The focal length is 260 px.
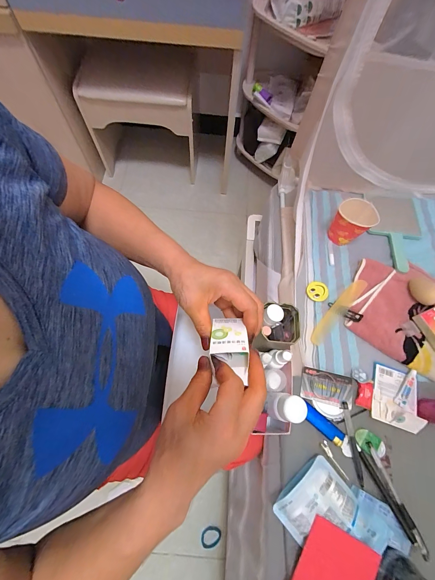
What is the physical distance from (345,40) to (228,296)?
16.76 inches

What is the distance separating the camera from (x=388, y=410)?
437mm

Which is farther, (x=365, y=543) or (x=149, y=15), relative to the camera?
(x=149, y=15)

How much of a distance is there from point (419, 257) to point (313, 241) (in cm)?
23.5

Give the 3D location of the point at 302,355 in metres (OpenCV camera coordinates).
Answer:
(0.159, 0.122, 0.480)

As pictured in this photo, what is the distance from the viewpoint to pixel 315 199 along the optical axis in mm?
586

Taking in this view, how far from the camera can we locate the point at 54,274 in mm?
216

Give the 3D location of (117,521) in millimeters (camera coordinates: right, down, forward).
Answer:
(-83, 193, 214)

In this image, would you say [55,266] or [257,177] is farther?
[257,177]

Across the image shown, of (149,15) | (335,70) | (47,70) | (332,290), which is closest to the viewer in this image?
(335,70)

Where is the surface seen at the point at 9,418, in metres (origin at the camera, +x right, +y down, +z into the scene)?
(-0.139, 0.086, 0.171)

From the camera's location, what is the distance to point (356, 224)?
19.51 inches

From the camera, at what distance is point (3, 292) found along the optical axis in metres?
0.182

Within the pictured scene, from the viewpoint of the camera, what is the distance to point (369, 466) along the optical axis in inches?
15.97

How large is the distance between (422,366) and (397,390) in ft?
0.233

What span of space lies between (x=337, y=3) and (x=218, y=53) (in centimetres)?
43.5

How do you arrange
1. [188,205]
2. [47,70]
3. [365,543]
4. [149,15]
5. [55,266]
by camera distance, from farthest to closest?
1. [188,205]
2. [47,70]
3. [149,15]
4. [365,543]
5. [55,266]

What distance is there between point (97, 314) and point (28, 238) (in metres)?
0.084

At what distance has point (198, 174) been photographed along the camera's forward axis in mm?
1265

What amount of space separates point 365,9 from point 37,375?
58.3 cm

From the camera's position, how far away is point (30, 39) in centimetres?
73.7

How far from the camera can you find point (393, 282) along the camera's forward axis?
511 millimetres

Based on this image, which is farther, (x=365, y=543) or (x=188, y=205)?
(x=188, y=205)
